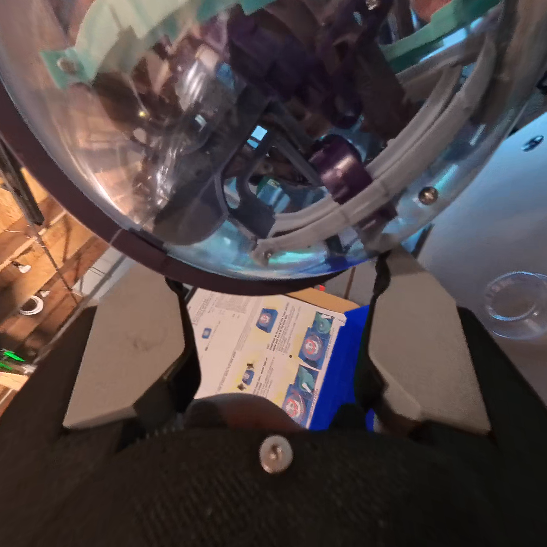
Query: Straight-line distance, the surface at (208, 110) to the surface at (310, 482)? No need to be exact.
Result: 3 inches.
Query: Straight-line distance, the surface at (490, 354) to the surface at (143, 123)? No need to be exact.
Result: 4 inches.
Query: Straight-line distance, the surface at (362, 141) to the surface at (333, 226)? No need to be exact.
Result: 1 inch.
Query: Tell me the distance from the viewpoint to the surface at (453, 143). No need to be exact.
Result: 3 inches.
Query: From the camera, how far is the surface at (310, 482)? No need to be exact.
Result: 2 inches.
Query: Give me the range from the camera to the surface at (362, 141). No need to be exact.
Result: 3 inches.
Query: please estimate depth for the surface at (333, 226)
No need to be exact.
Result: 3 inches.
